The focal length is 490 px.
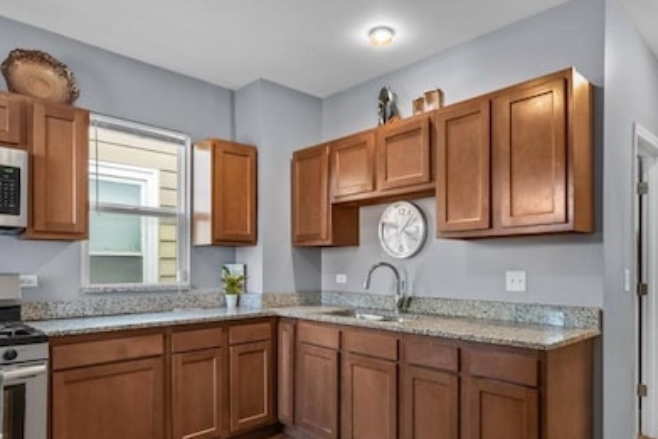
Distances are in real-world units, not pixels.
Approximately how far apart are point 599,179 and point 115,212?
10.4 ft

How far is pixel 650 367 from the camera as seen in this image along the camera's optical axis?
3404 mm

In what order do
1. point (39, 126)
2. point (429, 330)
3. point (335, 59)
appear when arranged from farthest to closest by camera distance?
point (335, 59) > point (39, 126) > point (429, 330)

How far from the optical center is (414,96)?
363 centimetres

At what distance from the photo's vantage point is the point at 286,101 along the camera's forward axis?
167 inches

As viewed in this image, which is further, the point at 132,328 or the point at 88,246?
the point at 88,246

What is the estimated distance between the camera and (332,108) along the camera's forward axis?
14.4 feet

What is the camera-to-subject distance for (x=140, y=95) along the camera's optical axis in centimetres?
374

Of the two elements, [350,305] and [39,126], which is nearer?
[39,126]

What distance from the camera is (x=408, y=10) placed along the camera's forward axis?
2.97 metres

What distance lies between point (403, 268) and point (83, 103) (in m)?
2.49

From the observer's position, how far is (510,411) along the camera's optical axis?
217cm

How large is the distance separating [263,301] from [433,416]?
181 centimetres

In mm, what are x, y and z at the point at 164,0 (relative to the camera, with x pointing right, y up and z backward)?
(-930, 1227, -2930)

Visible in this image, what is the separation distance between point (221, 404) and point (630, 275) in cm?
270

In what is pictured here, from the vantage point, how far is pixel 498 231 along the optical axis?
272 centimetres

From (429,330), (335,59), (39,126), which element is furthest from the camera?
(335,59)

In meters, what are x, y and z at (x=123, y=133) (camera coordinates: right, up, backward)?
(-1.49, 0.61, -3.70)

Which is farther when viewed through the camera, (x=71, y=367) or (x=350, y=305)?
(x=350, y=305)

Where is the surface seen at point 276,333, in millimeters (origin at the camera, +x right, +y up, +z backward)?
(-381, -857, -3574)

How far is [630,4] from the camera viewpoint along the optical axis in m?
2.82

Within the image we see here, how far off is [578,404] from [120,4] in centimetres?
331

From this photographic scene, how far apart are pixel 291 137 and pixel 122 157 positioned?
135cm
